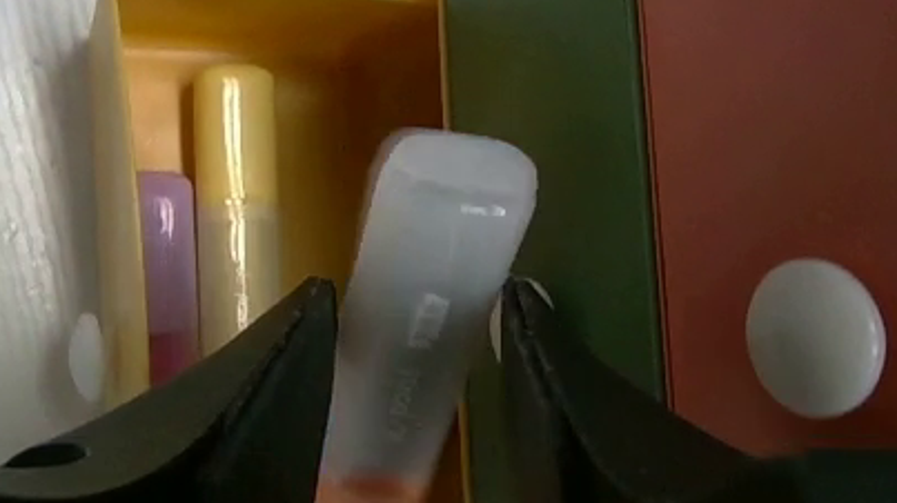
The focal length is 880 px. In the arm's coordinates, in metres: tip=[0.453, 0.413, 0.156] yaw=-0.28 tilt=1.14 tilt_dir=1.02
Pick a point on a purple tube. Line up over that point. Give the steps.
Purple tube: pixel (168, 194)
Where the gripper would land: (415, 299)
Offset right in the picture ≈ -0.016 m
Offset up in the picture ≈ 0.037 m
Picture right, in the arm's axes = (cos(yaw), sin(yaw)) = (cos(-0.28), sin(-0.28)) = (0.961, -0.276)
Picture up, in the arm's axes = (-sin(yaw), cos(yaw)) = (0.276, 0.961)
Move = offset right * picture right + offset up * picture up = -0.016 * (0.961, -0.276) + 0.037 * (0.276, 0.961) = (-0.005, 0.040) m
Goal = tip + move = (0.453, 0.413) + (-0.005, 0.040) = (0.448, 0.453) m
Distance to move = sqrt((-0.005)^2 + 0.040^2) = 0.040 m
Lined up before the move (within 0.02 m)? 0.040 >= 0.02, so no
